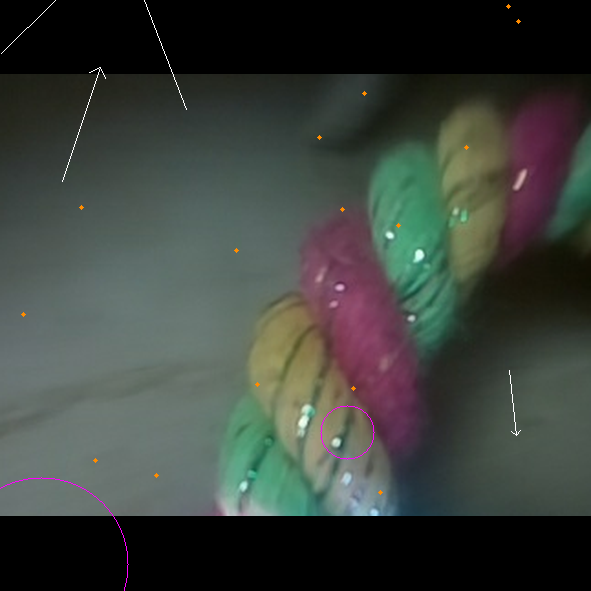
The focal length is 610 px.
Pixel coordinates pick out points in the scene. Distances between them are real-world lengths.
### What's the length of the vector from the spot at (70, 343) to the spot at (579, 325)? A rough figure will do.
Roughly 3 inches.

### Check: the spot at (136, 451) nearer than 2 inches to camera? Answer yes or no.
no

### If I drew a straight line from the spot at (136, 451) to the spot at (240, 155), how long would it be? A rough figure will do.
I get 2 inches.

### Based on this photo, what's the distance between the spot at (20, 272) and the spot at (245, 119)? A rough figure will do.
Close to 2 inches.

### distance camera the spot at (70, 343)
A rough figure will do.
The camera is 4 inches from the spot at (70, 343).

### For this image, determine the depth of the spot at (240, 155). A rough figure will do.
Somewhere near 4 inches.

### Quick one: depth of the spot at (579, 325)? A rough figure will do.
The camera is 4 inches from the spot at (579, 325).

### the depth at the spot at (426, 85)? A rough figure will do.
Approximately 4 inches.

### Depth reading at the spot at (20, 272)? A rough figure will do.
Depth: 4 inches.

